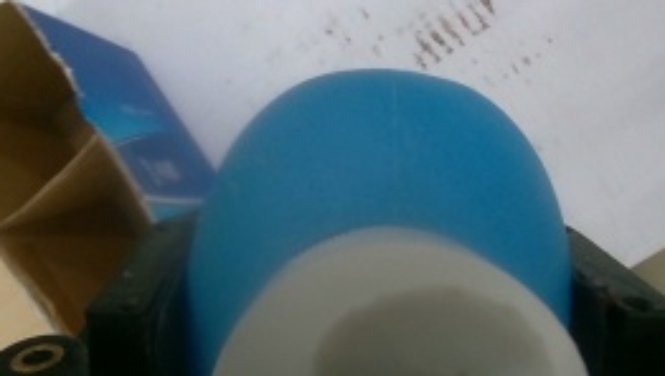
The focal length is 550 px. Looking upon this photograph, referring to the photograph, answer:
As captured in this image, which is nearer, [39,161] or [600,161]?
[39,161]

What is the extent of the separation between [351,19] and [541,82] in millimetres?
162

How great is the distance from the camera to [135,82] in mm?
427

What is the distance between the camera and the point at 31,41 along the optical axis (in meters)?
0.358

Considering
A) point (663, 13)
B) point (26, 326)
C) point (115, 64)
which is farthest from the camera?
point (26, 326)

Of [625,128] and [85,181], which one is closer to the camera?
[85,181]

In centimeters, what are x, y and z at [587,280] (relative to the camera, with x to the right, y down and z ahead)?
(3.7, 1.3, 8.1)

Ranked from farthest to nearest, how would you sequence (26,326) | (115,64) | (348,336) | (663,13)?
1. (26,326)
2. (663,13)
3. (115,64)
4. (348,336)

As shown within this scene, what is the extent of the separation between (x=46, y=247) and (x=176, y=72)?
0.617 ft

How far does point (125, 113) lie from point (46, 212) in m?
0.084

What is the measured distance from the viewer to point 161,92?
47.1 centimetres

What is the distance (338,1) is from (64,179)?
26.2 cm

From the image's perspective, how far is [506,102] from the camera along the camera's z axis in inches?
18.09

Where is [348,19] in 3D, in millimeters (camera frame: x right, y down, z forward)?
(13, -139, 462)

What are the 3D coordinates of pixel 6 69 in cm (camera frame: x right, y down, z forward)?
(-22.4, -8.1, 36.5)

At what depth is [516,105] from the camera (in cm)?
45.9

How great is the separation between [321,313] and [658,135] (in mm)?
481

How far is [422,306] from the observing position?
54mm

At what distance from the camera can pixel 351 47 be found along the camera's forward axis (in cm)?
46.3

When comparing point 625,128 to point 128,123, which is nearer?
point 128,123

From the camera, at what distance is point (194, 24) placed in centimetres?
46.9

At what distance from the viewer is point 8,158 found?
1.265 feet

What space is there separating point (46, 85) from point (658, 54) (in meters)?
0.482
